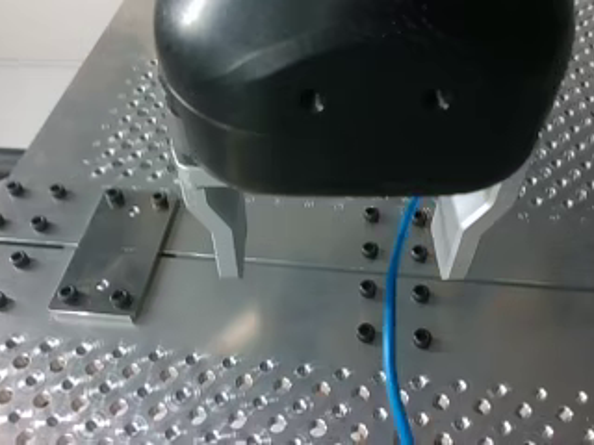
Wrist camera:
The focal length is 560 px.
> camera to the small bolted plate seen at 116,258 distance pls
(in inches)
13.4 inches.
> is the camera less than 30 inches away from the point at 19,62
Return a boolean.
False
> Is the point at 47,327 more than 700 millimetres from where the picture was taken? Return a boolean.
False
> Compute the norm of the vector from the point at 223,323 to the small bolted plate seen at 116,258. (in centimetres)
8.1 centimetres.
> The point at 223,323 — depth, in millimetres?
315 millimetres.
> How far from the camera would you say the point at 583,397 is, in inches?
11.1 inches.
